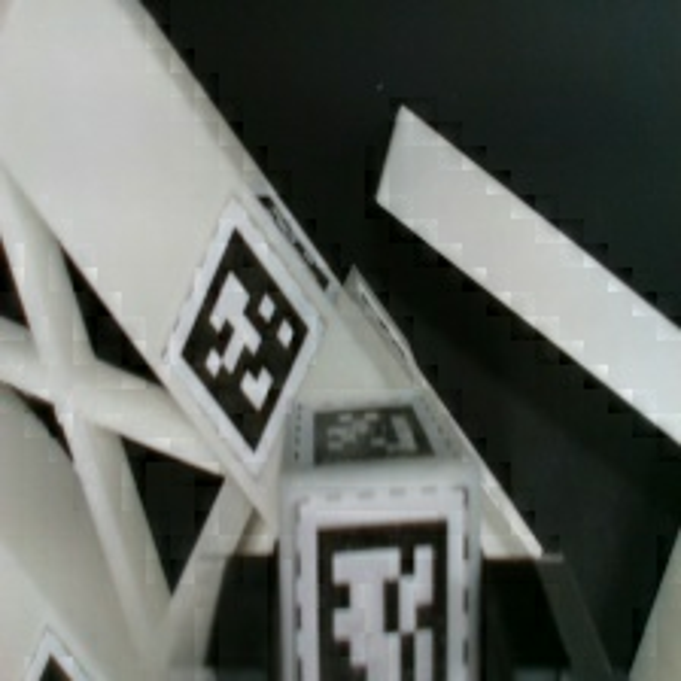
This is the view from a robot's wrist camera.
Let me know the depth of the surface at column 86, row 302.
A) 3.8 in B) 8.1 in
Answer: B)
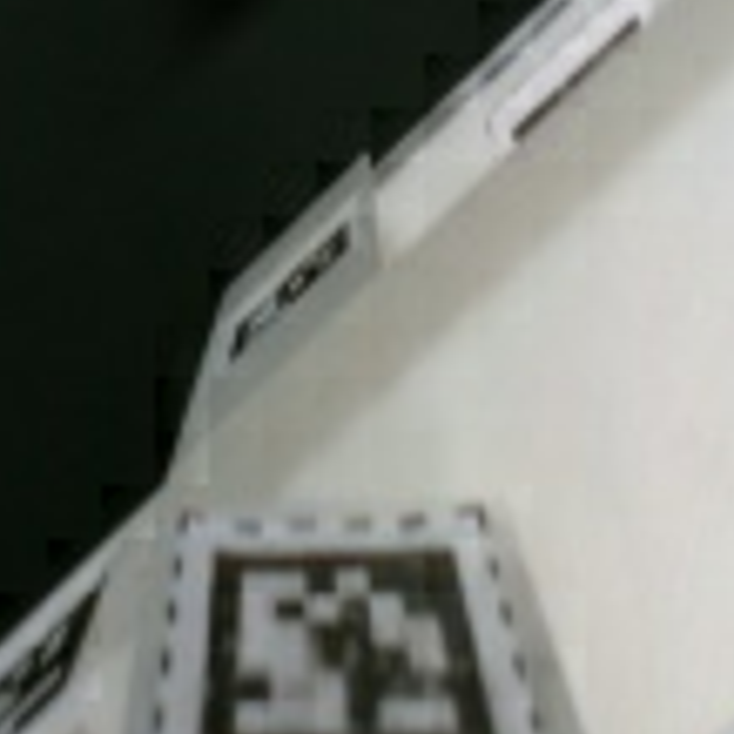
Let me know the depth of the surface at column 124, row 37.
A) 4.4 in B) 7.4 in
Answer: B)
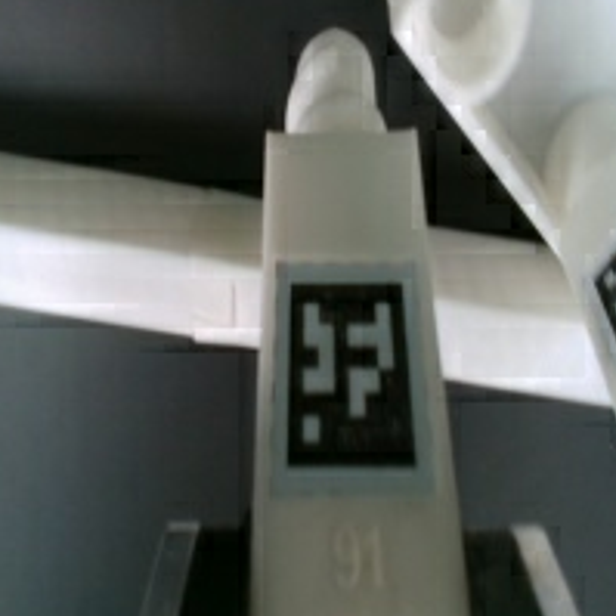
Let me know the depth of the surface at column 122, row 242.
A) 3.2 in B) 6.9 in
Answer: B)
